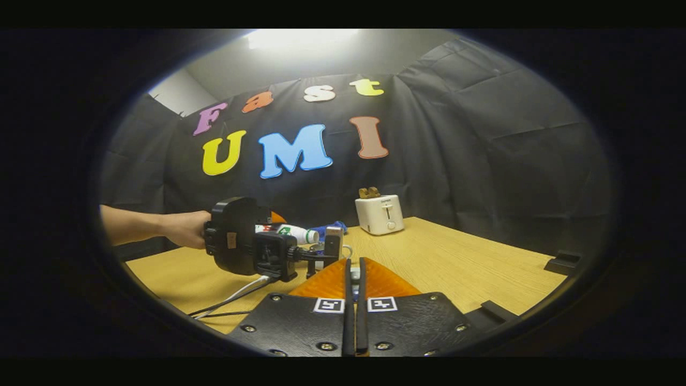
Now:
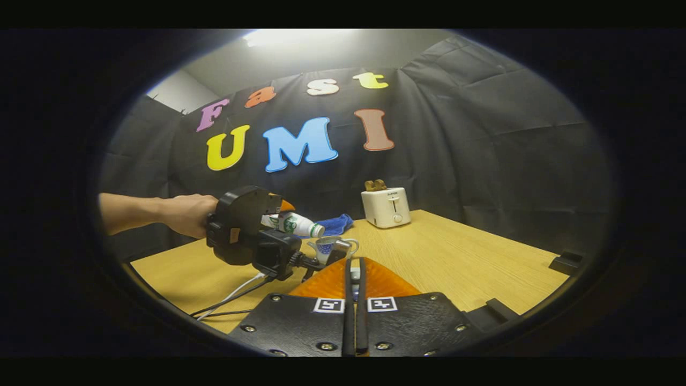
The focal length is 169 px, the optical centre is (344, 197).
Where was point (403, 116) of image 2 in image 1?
[397, 124]
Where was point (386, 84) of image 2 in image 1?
[381, 91]
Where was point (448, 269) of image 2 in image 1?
[442, 274]
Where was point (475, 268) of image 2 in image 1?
[468, 272]
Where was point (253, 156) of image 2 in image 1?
[249, 161]
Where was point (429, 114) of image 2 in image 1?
[423, 122]
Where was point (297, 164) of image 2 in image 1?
[292, 171]
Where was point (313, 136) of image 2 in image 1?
[309, 143]
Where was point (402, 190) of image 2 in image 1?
[395, 197]
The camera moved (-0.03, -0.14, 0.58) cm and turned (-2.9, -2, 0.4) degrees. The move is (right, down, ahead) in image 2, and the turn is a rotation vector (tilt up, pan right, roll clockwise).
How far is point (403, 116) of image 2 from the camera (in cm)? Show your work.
Match in image 1: (397, 124)
Lens distortion: too large to triangulate
Depth by eye ≈ 74.5 cm
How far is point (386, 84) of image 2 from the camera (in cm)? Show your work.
Match in image 1: (381, 91)
Lens distortion: too large to triangulate
Depth by eye ≈ 75.2 cm
